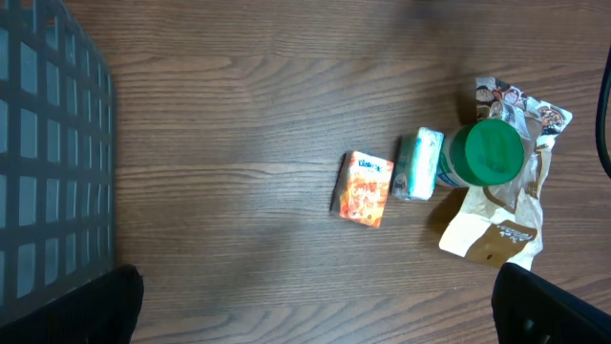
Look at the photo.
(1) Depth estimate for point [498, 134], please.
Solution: 0.302 m
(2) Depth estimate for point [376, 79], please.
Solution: 0.377 m
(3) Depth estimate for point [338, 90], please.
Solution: 0.369 m
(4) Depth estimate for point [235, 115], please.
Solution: 0.349 m
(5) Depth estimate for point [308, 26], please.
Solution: 0.369 m
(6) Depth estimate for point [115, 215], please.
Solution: 0.322 m
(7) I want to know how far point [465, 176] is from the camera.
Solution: 0.309 m
